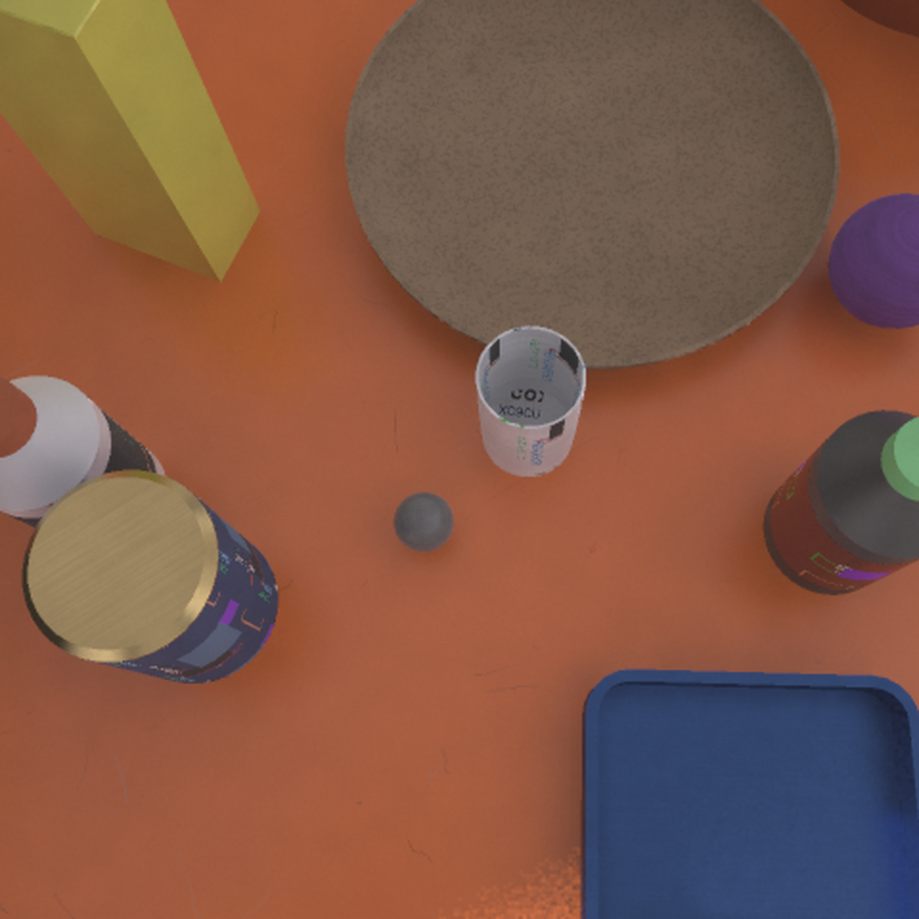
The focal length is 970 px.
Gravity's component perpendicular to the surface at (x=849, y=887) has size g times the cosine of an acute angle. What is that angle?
0°
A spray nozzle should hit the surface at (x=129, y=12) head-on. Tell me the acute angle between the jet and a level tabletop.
0°
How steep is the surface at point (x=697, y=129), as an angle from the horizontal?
0°
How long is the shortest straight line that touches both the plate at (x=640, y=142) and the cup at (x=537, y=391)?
0.4cm
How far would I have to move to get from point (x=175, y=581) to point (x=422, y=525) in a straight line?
12.4cm
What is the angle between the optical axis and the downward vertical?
18°
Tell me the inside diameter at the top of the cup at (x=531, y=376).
4.6cm
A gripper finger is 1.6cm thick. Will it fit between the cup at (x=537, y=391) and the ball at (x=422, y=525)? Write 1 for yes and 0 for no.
1
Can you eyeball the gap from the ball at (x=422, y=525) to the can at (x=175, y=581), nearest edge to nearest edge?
6.2cm
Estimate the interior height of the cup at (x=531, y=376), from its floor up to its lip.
7.1cm
